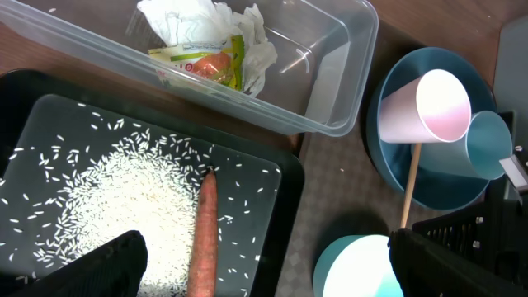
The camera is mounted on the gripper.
Which side would I find the light-blue cup at column 455, row 161 on relative to my fingers, left or right?
Right.
How far in the gripper's pointing direction does the light-blue cup at column 455, row 161 lie beyond the fingertips, in cm?
Roughly 19.1 centimetres.
Am I supposed to move up or down in my camera frame to point at the carrot at column 202, row 271?
Down.
I want to know how far the carrot at column 202, row 271 is from the camera. (Unit: cm)
Roughly 25.0 centimetres.
Should you shift left or right to be lined up with the carrot at column 202, row 271?
Left.
How far away is the pink cup at column 407, row 126 from the hand's fingertips, in cm?
Roughly 24.8 centimetres.
